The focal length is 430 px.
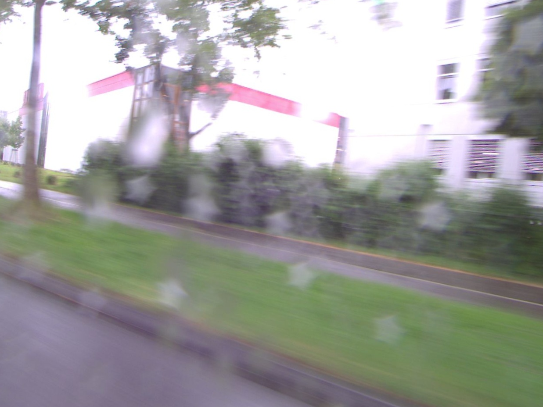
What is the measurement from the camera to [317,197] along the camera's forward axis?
13.0 metres

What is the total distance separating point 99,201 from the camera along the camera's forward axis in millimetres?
17184

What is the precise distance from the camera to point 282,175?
13.9 metres

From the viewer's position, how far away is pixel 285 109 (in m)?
39.1

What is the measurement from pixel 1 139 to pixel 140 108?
91.0 feet

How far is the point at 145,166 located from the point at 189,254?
10.0 metres

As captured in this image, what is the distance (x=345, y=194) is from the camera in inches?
511

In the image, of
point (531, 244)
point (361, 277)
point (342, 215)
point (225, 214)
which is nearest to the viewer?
point (361, 277)

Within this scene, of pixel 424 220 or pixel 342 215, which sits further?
pixel 342 215

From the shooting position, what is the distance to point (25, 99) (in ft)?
28.4

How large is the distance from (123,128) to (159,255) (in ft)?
97.4

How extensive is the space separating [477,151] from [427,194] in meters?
11.5

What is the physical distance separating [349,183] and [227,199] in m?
4.02

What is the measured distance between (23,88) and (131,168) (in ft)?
27.4

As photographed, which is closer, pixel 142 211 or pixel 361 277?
pixel 361 277

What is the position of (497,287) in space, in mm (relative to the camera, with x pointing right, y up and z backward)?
(4604, -1640, -9150)

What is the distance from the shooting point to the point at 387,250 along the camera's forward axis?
482 inches

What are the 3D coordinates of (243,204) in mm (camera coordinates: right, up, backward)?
(-923, -29, -14023)

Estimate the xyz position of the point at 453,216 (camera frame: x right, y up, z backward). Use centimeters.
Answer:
(503, -35, -1228)

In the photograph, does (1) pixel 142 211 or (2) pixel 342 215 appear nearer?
(2) pixel 342 215

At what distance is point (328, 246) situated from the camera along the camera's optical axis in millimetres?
12044

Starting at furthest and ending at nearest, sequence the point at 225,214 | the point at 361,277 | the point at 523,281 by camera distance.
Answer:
1. the point at 225,214
2. the point at 523,281
3. the point at 361,277

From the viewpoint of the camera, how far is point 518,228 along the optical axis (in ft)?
34.6
